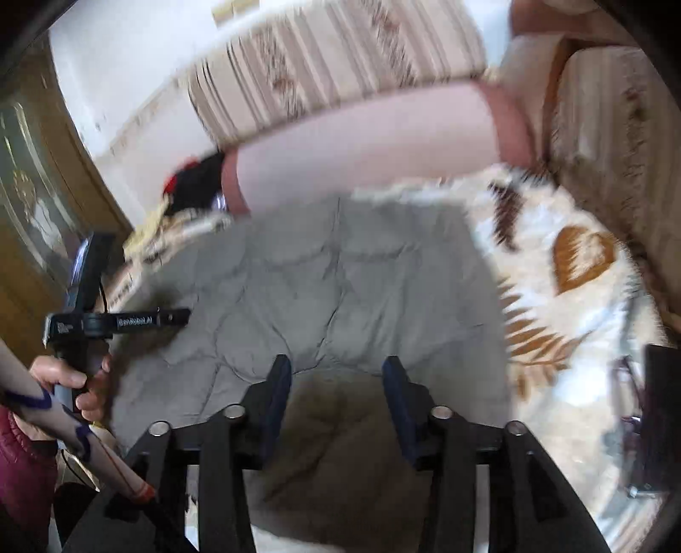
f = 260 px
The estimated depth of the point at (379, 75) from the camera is 435 mm.
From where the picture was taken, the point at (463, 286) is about 169 mm away.
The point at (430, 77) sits 416 mm from the camera.
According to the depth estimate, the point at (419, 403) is 79 mm from the camera.
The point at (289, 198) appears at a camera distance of 603 mm.
